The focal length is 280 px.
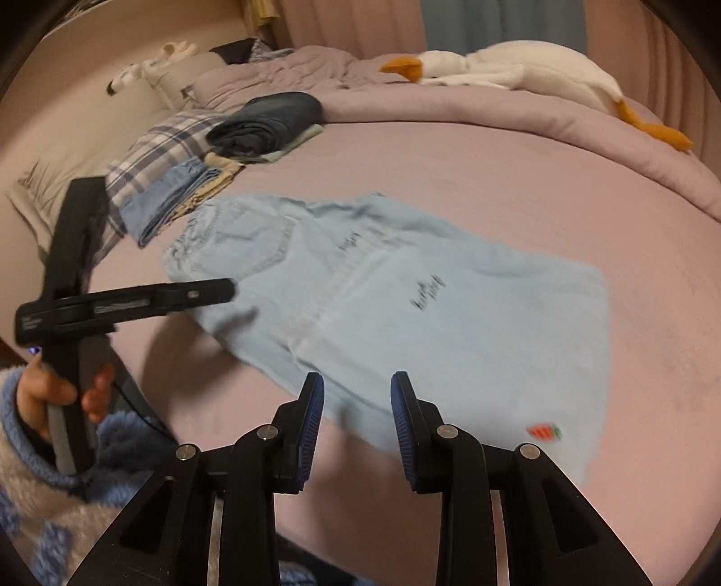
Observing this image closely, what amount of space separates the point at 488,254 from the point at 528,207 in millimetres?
107

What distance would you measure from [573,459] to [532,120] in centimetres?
52.5

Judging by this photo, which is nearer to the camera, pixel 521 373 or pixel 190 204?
pixel 521 373

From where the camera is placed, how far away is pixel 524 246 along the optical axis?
19.9 cm

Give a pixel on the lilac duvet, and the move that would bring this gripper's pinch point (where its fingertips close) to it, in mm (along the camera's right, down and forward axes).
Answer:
[496,117], offset (250, -388, 246)

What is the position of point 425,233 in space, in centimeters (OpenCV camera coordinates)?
(5.3, -6.1, 21.6)

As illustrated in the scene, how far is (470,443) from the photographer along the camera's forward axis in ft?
0.224

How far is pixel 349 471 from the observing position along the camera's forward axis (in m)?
0.137

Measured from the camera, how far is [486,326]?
15.7cm

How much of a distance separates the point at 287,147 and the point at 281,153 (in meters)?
0.019

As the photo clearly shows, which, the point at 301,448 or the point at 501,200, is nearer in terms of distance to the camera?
the point at 301,448

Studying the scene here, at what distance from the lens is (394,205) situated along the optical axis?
228 mm

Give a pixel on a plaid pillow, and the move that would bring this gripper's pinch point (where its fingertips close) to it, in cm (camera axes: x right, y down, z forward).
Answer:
(158, 153), offset (-47.6, -40.2, 31.9)

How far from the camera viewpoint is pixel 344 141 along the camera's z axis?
0.449 m

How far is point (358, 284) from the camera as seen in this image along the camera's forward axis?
0.199 m

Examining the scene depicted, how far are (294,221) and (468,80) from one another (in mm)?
539

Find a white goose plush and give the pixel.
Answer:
[518, 68]

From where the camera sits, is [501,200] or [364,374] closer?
[364,374]

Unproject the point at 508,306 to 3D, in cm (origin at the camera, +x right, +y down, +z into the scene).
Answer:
(9.6, -0.2, 16.2)

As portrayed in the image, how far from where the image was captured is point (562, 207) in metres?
0.226
